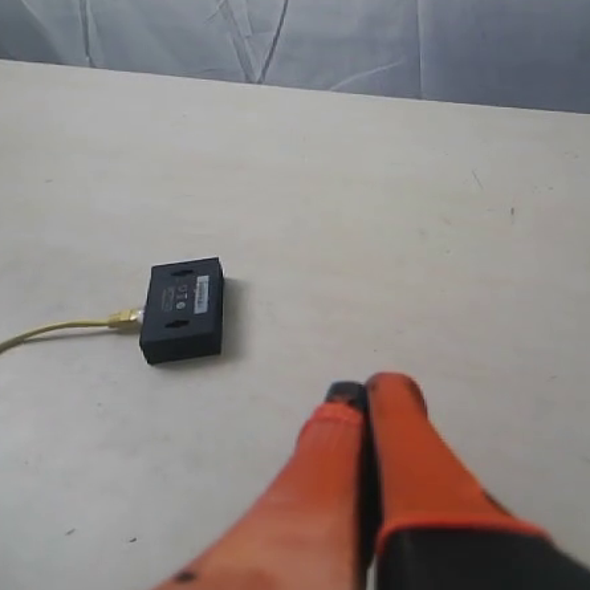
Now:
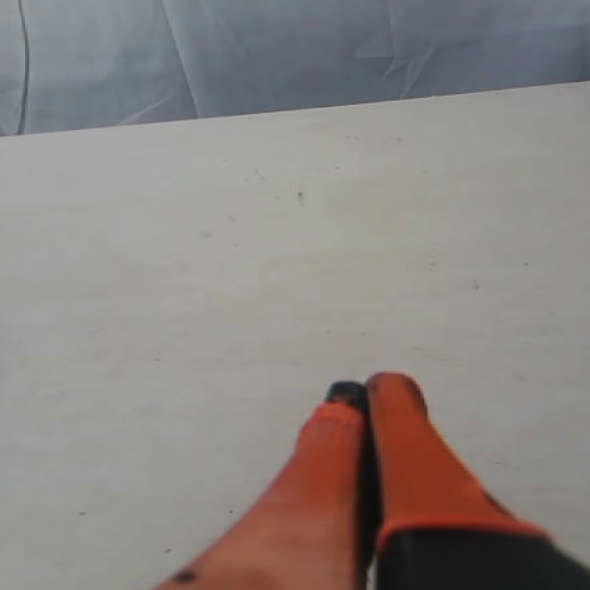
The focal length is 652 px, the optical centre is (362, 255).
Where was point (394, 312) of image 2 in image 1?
[584, 363]
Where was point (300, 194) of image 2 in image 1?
[512, 210]
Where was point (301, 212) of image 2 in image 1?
[511, 231]
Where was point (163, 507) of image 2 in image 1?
hidden
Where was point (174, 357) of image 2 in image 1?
[388, 351]
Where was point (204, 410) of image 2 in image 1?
hidden
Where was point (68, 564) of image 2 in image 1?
hidden
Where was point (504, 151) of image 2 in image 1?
out of view
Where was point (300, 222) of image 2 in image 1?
[509, 242]
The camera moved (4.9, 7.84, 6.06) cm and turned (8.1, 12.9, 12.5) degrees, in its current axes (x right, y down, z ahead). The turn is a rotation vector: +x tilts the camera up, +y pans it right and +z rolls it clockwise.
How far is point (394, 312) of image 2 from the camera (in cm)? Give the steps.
In image 1: (584, 363)
Lens distortion: small
Without the rotation = (584, 363) rotated by (-8.1, -12.9, -12.5) degrees = (461, 417)
Shift in y = 417 - 312 = 105 px
Pixels from centre = 417 - 255 = 162 px
Depth = (focal length · move down - pixels from centre · move ahead) / shift = (652 · 7.84 - 162 · 6.06) / 105 = (5111.68 - 981.72) / 105 = 4129.96 / 105 = 39.3 cm
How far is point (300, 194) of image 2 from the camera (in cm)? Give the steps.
In image 1: (512, 210)
Lens distortion: small
Without the rotation = (512, 210) rotated by (-8.1, -12.9, -12.5) degrees = (360, 287)
Shift in y = 287 - 194 = 93 px
Pixels from centre = 287 - 255 = 32 px
Depth = (focal length · move down - pixels from centre · move ahead) / shift = (652 · 7.84 - 32 · 6.06) / 93 = (5111.68 - 193.92) / 93 = 4917.76 / 93 = 52.9 cm
